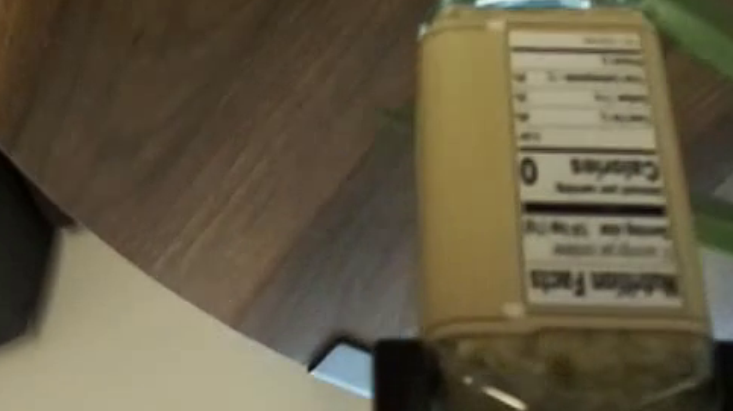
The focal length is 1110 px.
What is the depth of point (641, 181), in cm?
16.8
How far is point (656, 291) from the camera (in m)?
0.159
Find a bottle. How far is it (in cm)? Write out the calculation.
Location: (563, 299)
Opposite edges: (420, 331), (706, 311)
Apparent size = sqrt((706 - 420)**2 + (331 - 311)**2) = 287 px
Real size ~ 4.1 cm
Depth = focal length * real size / apparent size = 1110 * 4.1 / 287 = 15.9 cm
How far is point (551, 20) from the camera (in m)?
0.183
